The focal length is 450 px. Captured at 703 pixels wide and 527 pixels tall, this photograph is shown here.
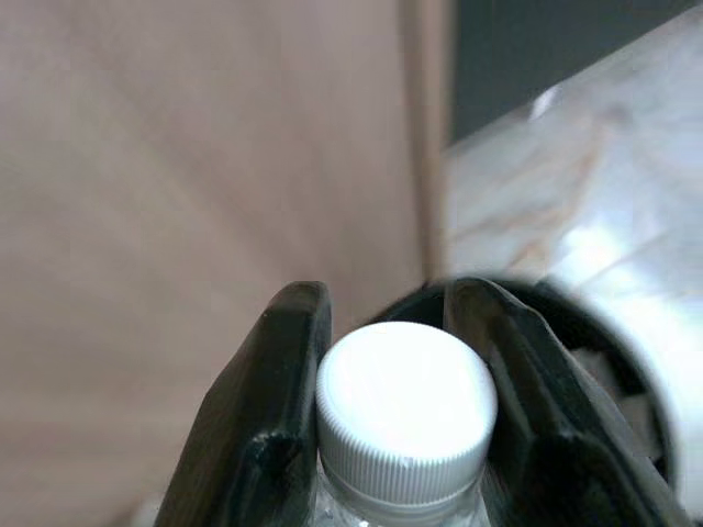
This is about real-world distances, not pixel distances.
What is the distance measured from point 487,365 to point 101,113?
0.462 feet

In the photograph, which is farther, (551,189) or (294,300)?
(551,189)

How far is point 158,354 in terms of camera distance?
279 mm

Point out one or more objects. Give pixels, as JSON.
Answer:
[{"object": "clear bottle", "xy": [405, 412]}]

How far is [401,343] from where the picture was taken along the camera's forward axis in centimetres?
7.5

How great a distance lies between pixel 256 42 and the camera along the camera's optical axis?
0.15 metres

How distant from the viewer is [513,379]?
64 millimetres

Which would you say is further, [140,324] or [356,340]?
[140,324]

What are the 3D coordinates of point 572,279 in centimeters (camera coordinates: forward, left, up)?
(75.2, -36.7, -2.9)

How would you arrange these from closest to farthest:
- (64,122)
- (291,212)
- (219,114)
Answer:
(64,122) < (219,114) < (291,212)

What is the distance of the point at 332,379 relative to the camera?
0.229ft

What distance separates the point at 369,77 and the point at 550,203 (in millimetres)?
710

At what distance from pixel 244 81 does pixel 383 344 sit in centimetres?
12.6

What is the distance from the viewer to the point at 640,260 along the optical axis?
2.474 feet

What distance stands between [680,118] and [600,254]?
1.103ft

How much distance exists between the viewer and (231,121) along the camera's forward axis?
0.17m

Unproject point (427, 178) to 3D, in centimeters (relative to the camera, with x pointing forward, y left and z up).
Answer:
(29.1, -4.7, 5.5)

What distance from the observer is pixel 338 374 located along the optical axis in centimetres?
7.0
